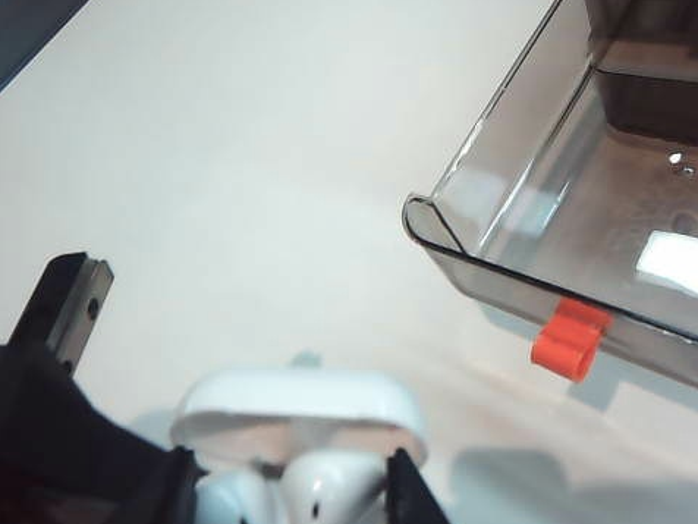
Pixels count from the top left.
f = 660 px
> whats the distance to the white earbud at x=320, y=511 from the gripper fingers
10 mm
